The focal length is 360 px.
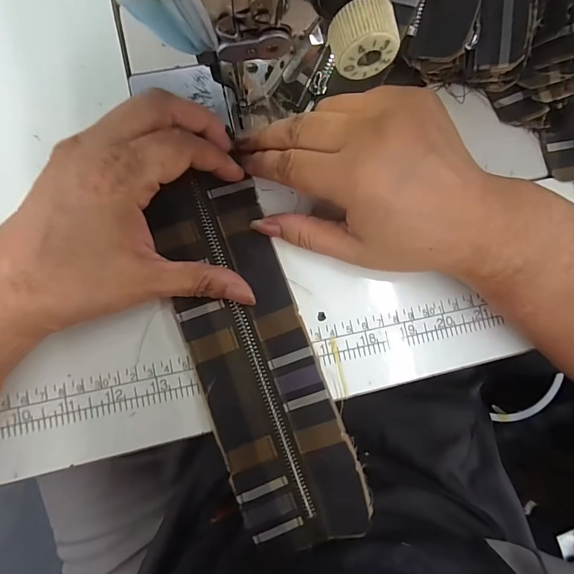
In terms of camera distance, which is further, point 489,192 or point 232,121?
point 232,121

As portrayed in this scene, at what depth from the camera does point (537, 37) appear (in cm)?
21.8

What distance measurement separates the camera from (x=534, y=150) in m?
0.234

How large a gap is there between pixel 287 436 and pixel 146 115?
0.186 m

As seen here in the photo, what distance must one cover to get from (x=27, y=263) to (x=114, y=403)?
3.58 inches

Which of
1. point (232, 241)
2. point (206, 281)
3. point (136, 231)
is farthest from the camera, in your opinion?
point (232, 241)

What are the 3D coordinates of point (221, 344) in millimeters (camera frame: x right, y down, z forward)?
(-38, 34, 212)

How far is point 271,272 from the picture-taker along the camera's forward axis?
218mm

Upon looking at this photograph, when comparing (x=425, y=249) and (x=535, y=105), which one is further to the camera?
(x=535, y=105)

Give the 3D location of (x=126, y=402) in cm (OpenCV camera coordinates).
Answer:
(-9.1, 6.6, 21.0)

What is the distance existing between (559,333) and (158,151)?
0.225 metres

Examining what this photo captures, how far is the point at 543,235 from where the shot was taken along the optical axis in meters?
0.175

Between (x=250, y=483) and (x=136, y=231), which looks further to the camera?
(x=250, y=483)

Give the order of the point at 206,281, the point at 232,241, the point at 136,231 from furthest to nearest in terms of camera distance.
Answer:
the point at 232,241 > the point at 206,281 > the point at 136,231

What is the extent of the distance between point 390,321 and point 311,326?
0.162ft

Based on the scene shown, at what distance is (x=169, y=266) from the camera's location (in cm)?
19.2

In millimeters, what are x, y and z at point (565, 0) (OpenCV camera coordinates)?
(169, -174, 210)

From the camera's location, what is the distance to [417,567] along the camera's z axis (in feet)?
0.676

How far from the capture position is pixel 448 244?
7.09 inches

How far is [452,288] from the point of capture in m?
0.224

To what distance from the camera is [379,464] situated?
0.359 meters

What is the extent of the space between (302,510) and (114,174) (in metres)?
0.204

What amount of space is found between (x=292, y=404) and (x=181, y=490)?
178 millimetres
